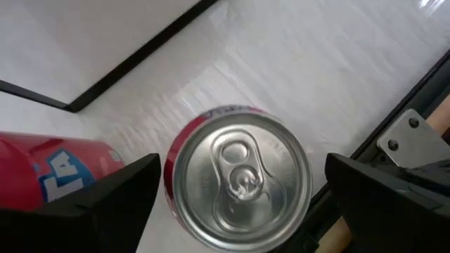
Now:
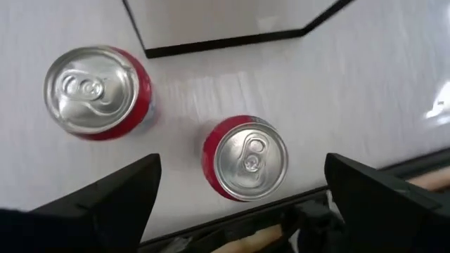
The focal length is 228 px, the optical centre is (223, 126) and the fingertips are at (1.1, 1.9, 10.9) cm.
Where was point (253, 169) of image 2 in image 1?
[250, 192]
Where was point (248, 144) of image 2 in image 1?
[220, 157]
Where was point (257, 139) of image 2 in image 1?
[230, 141]
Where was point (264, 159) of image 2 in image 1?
[261, 164]
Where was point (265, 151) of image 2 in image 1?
[254, 152]
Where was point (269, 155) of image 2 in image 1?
[265, 154]
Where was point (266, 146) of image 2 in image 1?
[251, 143]
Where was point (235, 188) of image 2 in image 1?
[235, 237]
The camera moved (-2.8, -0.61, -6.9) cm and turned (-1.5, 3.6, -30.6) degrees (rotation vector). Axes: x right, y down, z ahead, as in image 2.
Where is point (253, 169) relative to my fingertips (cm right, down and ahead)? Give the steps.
Same point in image 1: (250, 192)
Lens distortion: small
Corrected for the turn = (250, 192) rotated by (1.5, -3.6, 30.6) degrees = (201, 187)
Shift in x = 201 − 253 = -52 px
Pixels from centre = 201 − 223 = -22 px
Depth = (focal length × move right − pixels from centre × move ahead) ÷ shift = (228 × (-2.8) − (-22) × (-6.9)) ÷ (-52) = (-638.4 − 151.8) ÷ (-52) = -790.2 ÷ (-52) = 15.2 cm
Right of the camera = (x − centre x) × depth ÷ focal length = (253 − 223) × 15.2 ÷ 228 = 2.0 cm
Down from the camera = (y − centre y) × depth ÷ focal length = (169 − 126) × 15.2 ÷ 228 = 2.9 cm
Offset = (right, down, depth) − fingertips = (2.0, 2.9, 15.2) − (1.1, 1.9, 10.9) = (0.9, 1.0, 4.3) cm
Would closing now pinch that exact spot? no
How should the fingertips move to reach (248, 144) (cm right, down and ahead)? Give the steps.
Same point in image 1: (220, 157)
Lens distortion: small
Corrected for the turn = (220, 157) rotated by (1.5, -3.6, 30.6) degrees = (192, 142)
Shift in x = 192 − 248 = -56 px
Pixels from centre = 192 − 223 = -31 px
Depth = (focal length × move right − pixels from centre × move ahead) ÷ shift = (228 × (-2.8) − (-31) × (-6.9)) ÷ (-56) = (-638.4 − 213.9) ÷ (-56) = -852.3 ÷ (-56) = 15.2 cm
Right of the camera = (x − centre x) × depth ÷ focal length = (248 − 223) × 15.2 ÷ 228 = 1.7 cm
Down from the camera = (y − centre y) × depth ÷ focal length = (144 − 126) × 15.2 ÷ 228 = 1.2 cm
Offset = (right, down, depth) − fingertips = (1.7, 1.2, 15.2) − (1.1, 1.9, 10.9) = (0.6, -0.7, 4.3) cm
Would closing now pinch that exact spot? no
